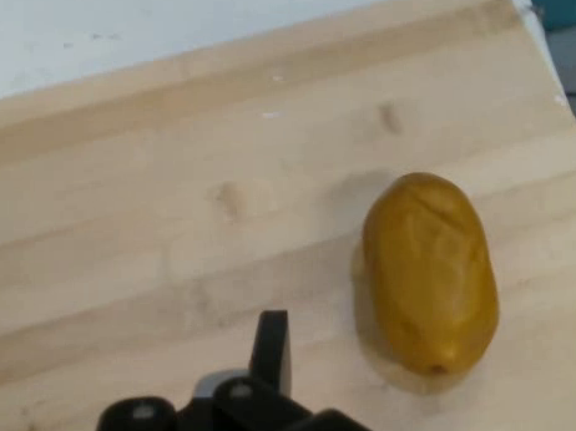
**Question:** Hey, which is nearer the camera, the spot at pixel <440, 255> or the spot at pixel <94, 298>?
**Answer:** The spot at pixel <440, 255> is closer.

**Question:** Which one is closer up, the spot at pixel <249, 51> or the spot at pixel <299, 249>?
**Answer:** Looks like the spot at pixel <299, 249>.

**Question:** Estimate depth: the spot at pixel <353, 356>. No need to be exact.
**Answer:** Estimated at 36 centimetres.

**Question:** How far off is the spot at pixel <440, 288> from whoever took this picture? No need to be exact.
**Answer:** Its depth is about 31 centimetres.

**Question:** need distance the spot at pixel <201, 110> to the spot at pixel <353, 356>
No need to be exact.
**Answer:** Close to 17 centimetres.

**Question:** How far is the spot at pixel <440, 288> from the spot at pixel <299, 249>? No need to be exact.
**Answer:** Around 9 centimetres, point to point.

